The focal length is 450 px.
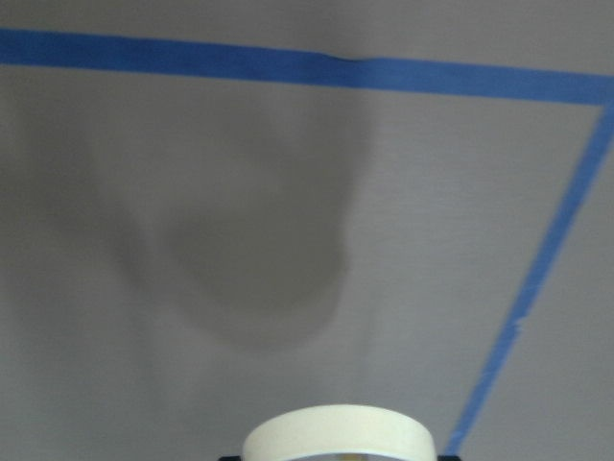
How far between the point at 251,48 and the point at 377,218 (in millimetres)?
75

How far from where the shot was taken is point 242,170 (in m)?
0.155

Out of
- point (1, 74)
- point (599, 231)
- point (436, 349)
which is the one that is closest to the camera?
point (1, 74)

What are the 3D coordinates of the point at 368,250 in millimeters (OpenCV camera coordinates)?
(25, 7, 178)

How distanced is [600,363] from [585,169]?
11.6 centimetres

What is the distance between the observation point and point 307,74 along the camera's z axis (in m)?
0.142

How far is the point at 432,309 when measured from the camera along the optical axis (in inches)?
7.78

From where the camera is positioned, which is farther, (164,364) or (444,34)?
(164,364)

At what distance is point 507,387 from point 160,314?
177 mm

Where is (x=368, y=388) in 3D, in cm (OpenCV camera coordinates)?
(3.1, 7.7, 22.1)

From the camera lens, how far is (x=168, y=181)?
155 mm

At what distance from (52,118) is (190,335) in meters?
0.101

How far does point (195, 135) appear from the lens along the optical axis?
0.147 metres

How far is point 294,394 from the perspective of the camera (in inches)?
8.62

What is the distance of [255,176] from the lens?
0.156m

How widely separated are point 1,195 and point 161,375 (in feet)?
0.332

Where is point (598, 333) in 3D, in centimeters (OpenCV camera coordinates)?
(14.1, 4.9, 21.5)

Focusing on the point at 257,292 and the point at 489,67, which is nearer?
the point at 489,67

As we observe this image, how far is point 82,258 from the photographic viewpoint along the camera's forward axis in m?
0.170

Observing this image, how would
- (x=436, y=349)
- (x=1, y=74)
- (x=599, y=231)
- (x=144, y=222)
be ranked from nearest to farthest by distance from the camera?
(x=1, y=74) → (x=144, y=222) → (x=599, y=231) → (x=436, y=349)

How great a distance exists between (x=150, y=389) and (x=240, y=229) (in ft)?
0.322

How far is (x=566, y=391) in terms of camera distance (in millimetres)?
236

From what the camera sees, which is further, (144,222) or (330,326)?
(330,326)
